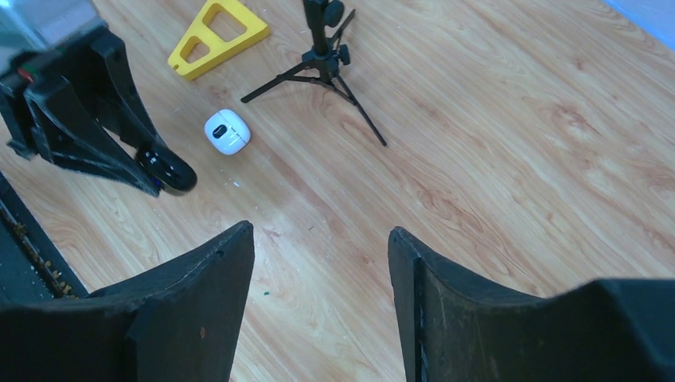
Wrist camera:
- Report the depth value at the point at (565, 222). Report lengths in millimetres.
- 377 mm
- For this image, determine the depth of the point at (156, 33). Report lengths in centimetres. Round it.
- 47 cm
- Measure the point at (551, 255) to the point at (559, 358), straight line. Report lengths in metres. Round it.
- 0.39 m
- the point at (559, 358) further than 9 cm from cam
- no
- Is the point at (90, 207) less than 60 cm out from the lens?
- yes
